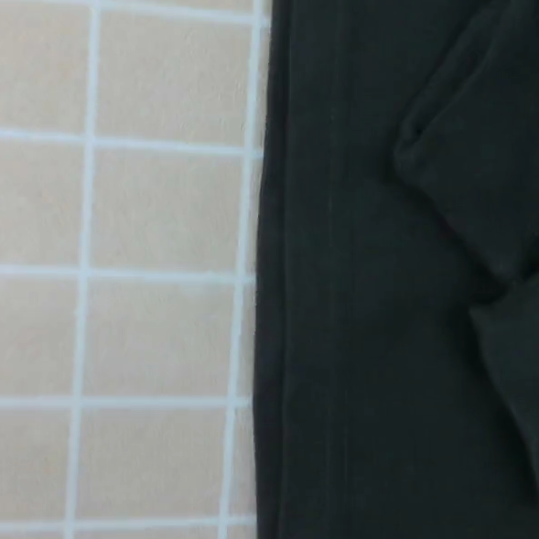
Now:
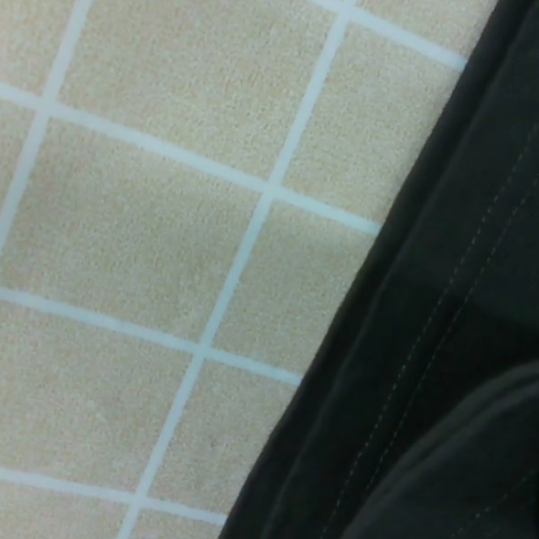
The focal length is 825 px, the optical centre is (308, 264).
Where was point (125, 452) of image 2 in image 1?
[61, 232]
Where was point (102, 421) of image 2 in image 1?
[35, 210]
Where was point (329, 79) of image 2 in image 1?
out of view
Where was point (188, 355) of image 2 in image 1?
[81, 144]
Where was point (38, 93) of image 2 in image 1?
out of view
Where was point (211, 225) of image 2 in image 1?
[63, 39]
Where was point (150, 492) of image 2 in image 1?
[91, 261]
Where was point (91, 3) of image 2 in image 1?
out of view
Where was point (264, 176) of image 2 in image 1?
out of view
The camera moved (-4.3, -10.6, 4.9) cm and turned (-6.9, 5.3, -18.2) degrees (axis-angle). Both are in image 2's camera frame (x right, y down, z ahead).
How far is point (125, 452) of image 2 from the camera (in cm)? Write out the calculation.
In image 1: (61, 232)
Lens distortion: small
Without the rotation = (61, 232) rotated by (6.9, -5.3, 18.2) degrees = (11, 38)
Disparity in y = 38 - 452 = -414 px
Pixels from centre = 38 - 264 = -226 px
Depth = (focal length * move down - pixels from centre * move ahead) / disparity = (825 * (-10.6) - (-226) * 4.9) / (-414) = (-8745 - (-1107.4)) / (-414) = -7637.6 / (-414) = 18.4 cm
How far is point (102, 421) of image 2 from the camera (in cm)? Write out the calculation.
In image 1: (35, 210)
Lens distortion: small
Without the rotation = (35, 210) rotated by (6.9, -5.3, 18.2) degrees = (-10, 6)
Disparity in y = 6 - 421 = -415 px
Pixels from centre = 6 - 264 = -258 px
Depth = (focal length * move down - pixels from centre * move ahead) / disparity = (825 * (-10.6) - (-258) * 4.9) / (-415) = (-8745 - (-1264.2)) / (-415) = -7480.8 / (-415) = 18.0 cm
